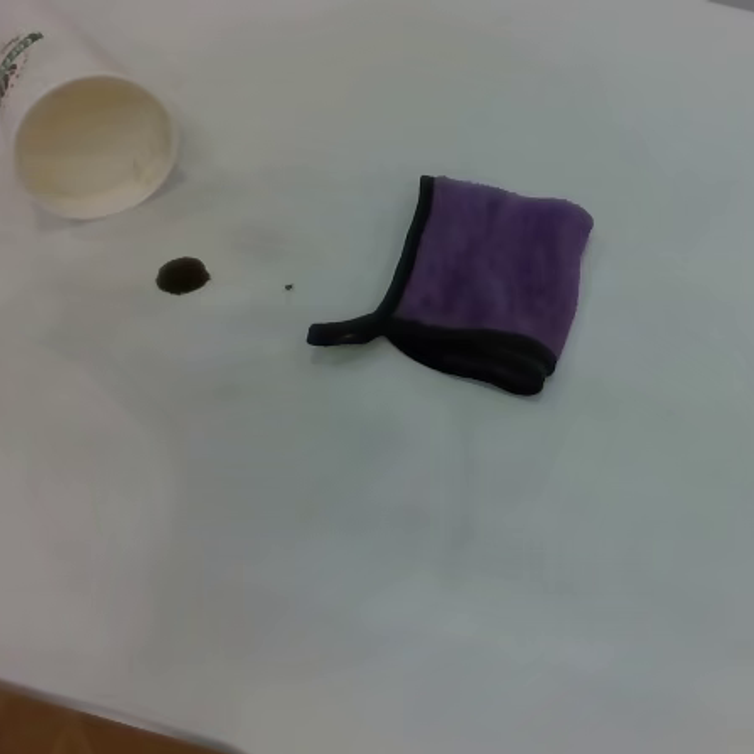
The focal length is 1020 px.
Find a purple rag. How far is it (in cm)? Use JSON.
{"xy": [479, 304], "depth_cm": 56.4}
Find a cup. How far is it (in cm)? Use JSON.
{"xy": [93, 139], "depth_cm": 59.8}
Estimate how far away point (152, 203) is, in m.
0.601
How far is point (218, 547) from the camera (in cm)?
49.2
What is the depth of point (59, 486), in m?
0.503
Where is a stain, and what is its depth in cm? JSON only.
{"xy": [183, 277], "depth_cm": 57.6}
